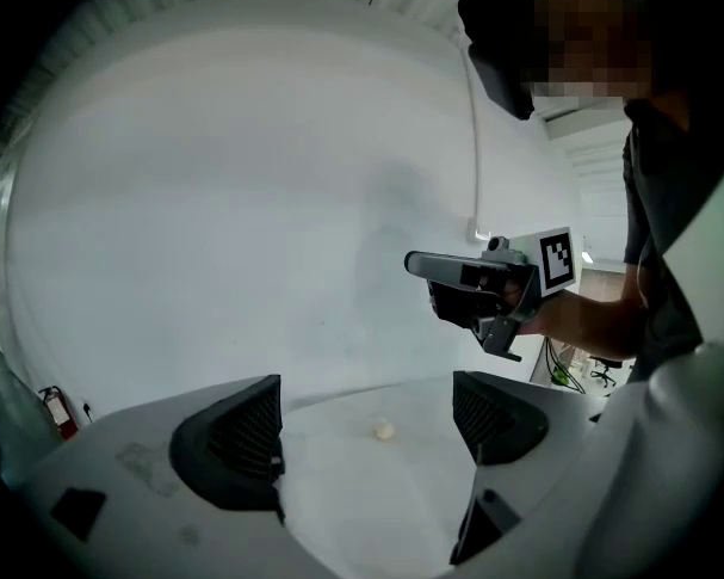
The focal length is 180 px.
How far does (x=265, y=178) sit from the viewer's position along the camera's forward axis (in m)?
0.398

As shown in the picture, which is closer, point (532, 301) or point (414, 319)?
point (532, 301)

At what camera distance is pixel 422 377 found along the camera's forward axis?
635 mm

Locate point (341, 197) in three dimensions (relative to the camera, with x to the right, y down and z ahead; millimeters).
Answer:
(-56, -254, 462)

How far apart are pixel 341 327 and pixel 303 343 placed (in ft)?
0.396

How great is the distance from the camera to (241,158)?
1.204 feet

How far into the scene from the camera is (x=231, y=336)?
1.439 ft

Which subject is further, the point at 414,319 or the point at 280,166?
the point at 414,319

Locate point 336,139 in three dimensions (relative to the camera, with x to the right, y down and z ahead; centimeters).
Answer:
(-7.3, -43.0, 42.4)

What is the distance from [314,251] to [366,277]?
165 millimetres

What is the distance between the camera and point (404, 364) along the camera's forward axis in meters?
0.603

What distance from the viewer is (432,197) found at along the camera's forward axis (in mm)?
525

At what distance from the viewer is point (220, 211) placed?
0.381 metres

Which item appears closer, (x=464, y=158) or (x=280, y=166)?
(x=280, y=166)

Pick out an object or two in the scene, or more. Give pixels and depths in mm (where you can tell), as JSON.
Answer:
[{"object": "wall", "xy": [221, 222], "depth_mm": 387}, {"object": "tabletop", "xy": [350, 507]}]

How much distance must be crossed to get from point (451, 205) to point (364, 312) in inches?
18.31

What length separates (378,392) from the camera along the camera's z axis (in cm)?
56.4

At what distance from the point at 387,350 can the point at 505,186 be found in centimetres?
87.1
